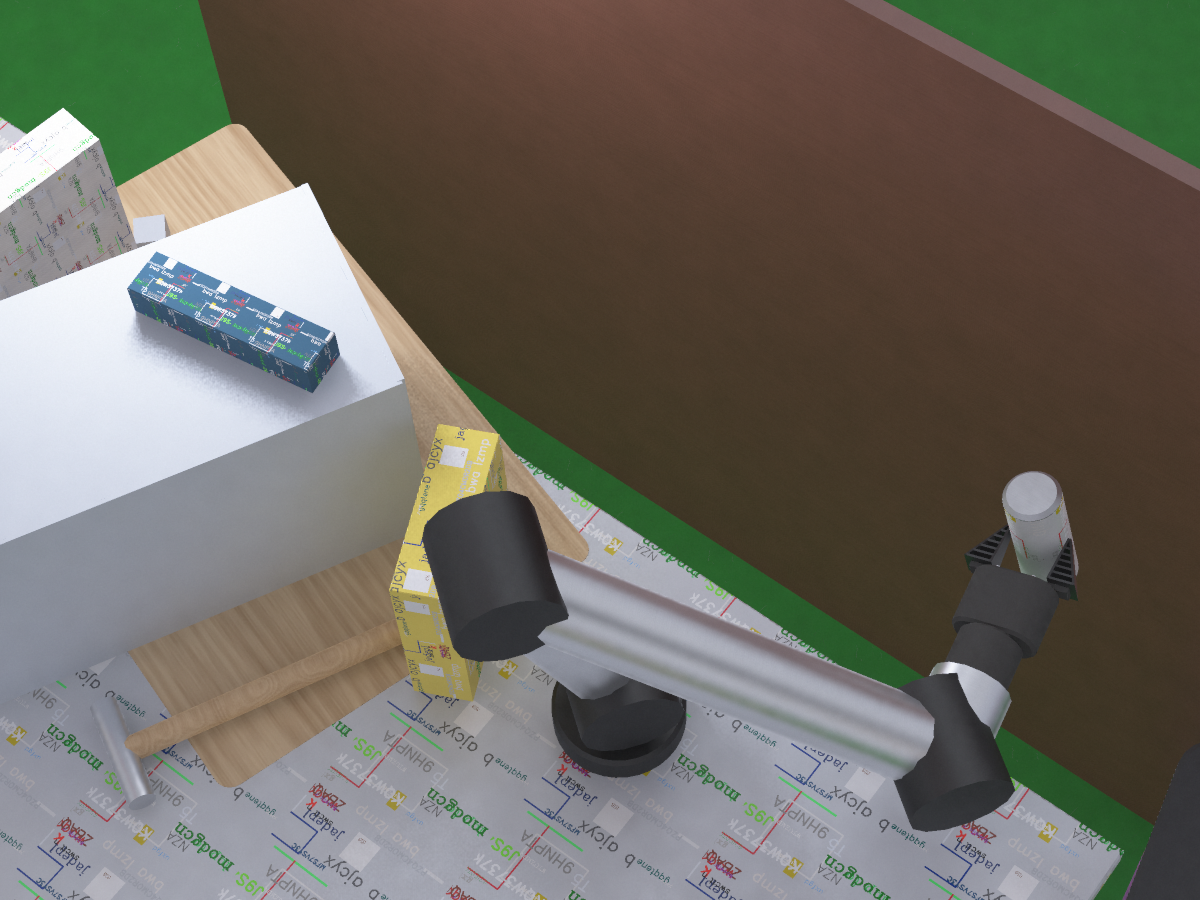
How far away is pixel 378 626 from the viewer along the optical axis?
7.346 ft

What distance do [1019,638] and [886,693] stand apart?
146 mm

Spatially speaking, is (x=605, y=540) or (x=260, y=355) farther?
(x=605, y=540)

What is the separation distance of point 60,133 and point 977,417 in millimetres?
978

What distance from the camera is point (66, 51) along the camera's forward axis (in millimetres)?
3600

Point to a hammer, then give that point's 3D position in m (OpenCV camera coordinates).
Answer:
(222,709), at (-0.356, 0.244, 2.197)

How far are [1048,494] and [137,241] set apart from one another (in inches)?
39.63

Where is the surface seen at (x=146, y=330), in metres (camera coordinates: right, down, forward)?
(-0.414, -0.109, 2.129)

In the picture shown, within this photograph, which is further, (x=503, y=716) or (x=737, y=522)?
(x=737, y=522)

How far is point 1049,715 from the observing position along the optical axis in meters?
2.856

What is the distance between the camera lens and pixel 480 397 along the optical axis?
10.664 feet

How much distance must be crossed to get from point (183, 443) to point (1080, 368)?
0.861 metres

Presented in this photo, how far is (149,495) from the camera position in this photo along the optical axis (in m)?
2.059

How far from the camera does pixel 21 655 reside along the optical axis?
218.1 centimetres

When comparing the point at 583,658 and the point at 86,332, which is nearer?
the point at 583,658

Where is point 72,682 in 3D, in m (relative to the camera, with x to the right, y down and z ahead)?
(-0.508, 0.224, 2.245)

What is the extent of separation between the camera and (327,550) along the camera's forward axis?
2269 mm

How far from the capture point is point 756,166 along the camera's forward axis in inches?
93.32
